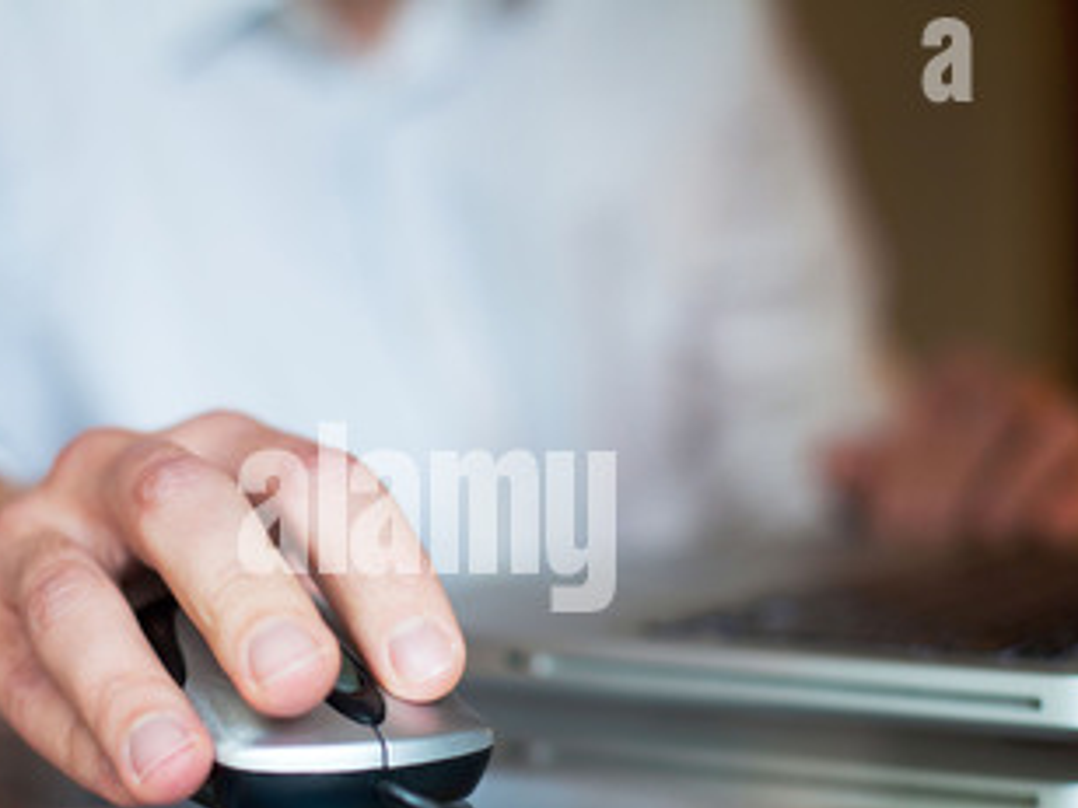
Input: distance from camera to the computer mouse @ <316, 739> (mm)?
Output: 519 millimetres
